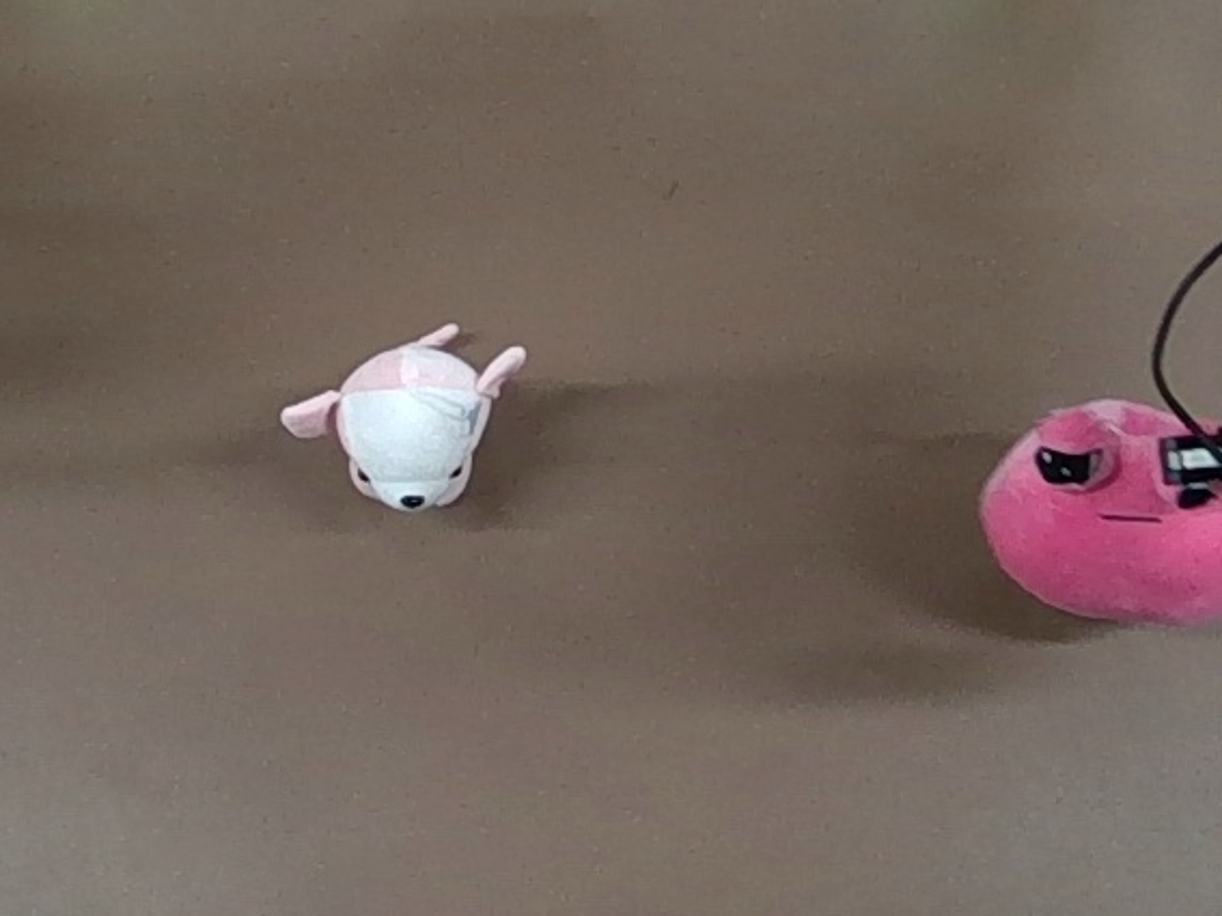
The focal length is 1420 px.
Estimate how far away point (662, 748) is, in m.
1.032
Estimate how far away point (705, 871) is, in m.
1.003
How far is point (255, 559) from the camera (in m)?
1.089
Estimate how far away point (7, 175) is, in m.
1.212
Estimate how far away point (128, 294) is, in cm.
117.1
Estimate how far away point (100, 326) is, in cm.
116.2
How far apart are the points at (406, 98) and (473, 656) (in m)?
0.485
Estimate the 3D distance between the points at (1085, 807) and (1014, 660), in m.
0.111
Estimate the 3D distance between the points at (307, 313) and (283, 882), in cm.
43.9
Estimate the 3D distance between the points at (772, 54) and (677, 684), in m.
0.552
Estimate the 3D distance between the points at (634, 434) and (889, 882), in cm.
37.2
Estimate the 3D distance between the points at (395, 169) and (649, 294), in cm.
24.2
